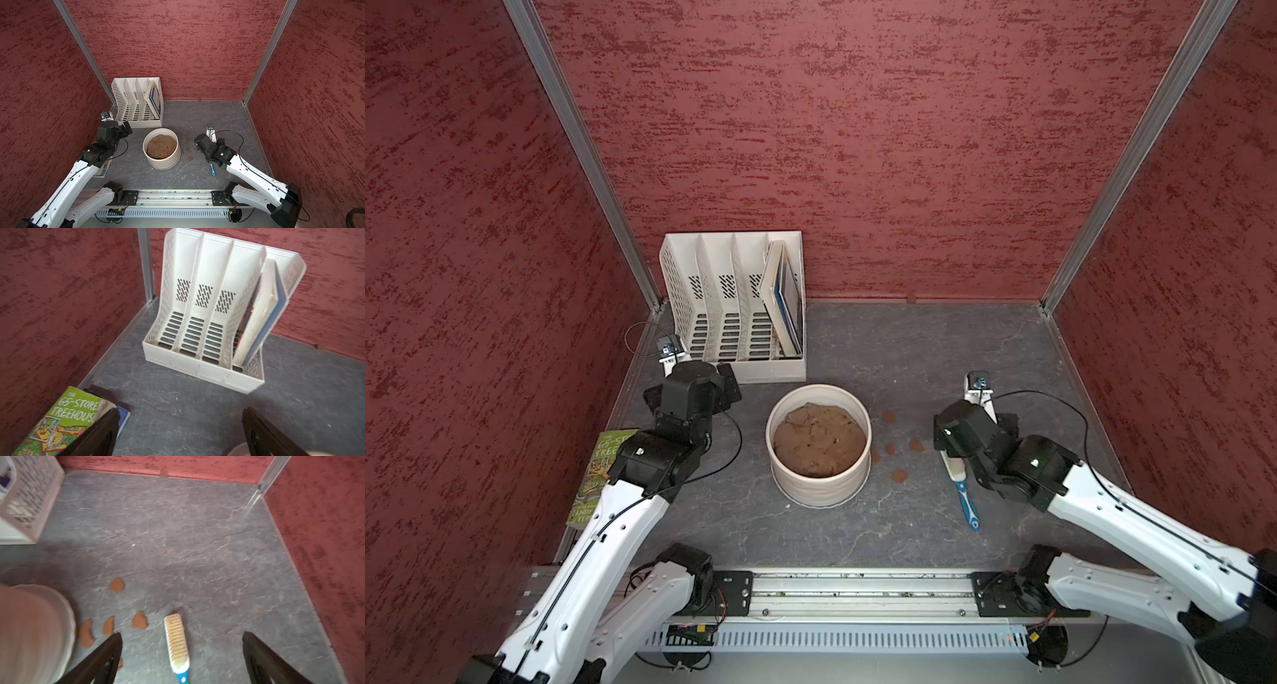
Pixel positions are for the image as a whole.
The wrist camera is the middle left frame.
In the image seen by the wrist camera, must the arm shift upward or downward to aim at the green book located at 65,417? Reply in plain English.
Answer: Shift down, then it points at the green book located at 65,417.
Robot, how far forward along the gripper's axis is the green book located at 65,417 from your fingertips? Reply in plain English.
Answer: 11.3 centimetres from the fingertips.
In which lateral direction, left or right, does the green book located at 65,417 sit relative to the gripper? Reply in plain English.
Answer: Confirmed: left.
